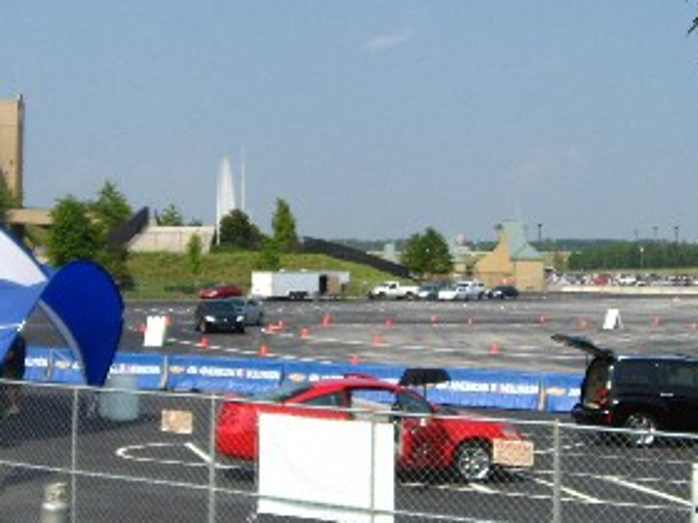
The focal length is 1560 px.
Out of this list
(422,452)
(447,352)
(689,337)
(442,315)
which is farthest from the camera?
(442,315)

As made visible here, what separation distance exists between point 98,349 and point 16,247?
2292 mm

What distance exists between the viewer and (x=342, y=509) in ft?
43.5

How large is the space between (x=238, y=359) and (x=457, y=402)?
15.2 feet

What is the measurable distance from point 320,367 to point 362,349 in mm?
18916

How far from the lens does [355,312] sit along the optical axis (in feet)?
255

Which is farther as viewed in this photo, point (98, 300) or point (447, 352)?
point (447, 352)

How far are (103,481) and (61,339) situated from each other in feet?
30.9

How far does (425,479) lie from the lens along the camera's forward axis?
15.6m

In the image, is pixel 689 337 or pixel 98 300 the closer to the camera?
pixel 98 300

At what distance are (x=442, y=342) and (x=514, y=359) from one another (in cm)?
802

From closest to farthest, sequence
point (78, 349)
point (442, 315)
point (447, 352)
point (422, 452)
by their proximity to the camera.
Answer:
point (422, 452) → point (78, 349) → point (447, 352) → point (442, 315)

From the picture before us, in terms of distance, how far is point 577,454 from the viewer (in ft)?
69.6

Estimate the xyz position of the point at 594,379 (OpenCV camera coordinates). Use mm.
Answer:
(4087, 1970, 26100)

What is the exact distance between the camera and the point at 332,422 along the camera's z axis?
530 inches

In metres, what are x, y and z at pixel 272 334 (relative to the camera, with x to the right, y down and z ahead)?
(-2.76, 2.66, 56.62)

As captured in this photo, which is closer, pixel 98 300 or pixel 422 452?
pixel 422 452

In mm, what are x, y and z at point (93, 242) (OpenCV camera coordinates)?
(-11818, -865, 72020)

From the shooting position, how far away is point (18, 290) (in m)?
23.9

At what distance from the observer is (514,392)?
3113cm

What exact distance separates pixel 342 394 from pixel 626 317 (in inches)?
2199

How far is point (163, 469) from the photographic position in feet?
64.8

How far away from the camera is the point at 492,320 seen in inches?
2765
